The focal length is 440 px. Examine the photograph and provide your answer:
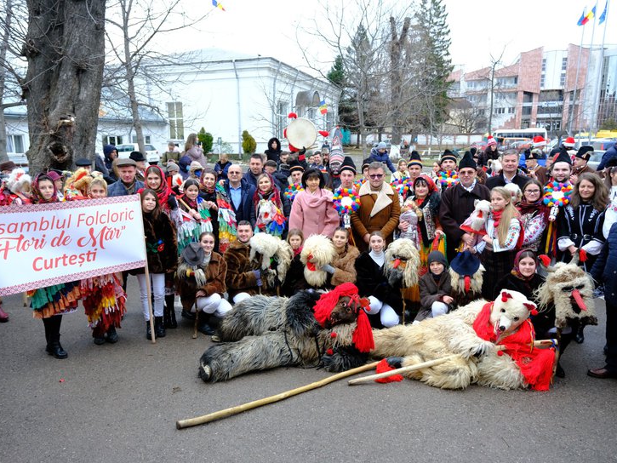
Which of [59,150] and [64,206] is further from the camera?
[59,150]

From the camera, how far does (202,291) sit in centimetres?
511

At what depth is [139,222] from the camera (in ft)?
16.5

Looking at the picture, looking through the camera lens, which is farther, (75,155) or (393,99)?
(393,99)

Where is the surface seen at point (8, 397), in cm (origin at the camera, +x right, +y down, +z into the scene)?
(-270, 149, 388)

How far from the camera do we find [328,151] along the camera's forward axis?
12.7m

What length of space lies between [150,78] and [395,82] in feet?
26.9

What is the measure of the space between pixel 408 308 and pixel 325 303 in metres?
1.53

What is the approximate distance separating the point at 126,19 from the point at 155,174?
7566mm

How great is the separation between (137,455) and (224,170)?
6.15 metres

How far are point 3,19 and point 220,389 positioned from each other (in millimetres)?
8070

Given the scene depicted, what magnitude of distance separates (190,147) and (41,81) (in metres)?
3.43

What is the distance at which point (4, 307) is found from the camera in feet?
20.7

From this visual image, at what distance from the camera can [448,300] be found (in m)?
4.88

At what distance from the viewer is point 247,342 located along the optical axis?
4349 millimetres

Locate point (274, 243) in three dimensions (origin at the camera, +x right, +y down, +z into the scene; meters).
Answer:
(-0.42, 0.15, 5.40)

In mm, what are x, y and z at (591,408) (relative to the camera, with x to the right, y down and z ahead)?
(2400, 1508, 3754)

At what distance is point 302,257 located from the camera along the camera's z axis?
5.30 m

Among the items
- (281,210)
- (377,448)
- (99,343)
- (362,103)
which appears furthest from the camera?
(362,103)

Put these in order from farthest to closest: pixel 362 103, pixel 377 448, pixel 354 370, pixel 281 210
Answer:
pixel 362 103, pixel 281 210, pixel 354 370, pixel 377 448

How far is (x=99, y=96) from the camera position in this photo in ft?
25.0

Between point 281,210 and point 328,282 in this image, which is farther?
point 281,210

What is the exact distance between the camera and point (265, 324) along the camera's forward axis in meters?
4.60
